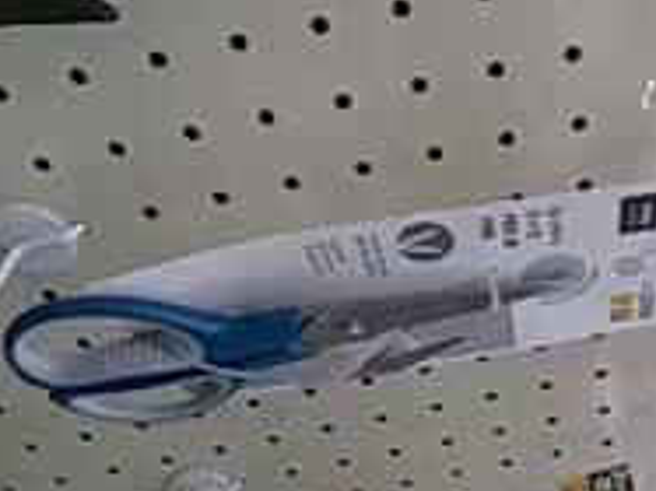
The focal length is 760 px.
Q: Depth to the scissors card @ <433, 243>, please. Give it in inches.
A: 8.7
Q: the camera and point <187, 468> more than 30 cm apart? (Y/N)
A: Y
